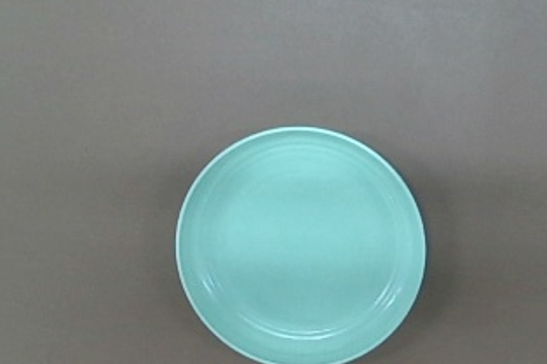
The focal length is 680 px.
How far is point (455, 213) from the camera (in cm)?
54.3
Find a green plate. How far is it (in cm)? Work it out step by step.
Position in the image: (298, 225)
Opposite edges: (176, 248), (424, 248)
Span in pixels = 424 − 176 = 248 px
True span ≈ 19.6 cm
Depth = focal length × true span ÷ span in pixels = 680 × 19.6 ÷ 248 = 53.7 cm
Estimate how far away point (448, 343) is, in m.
0.561
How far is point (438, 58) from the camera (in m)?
0.525
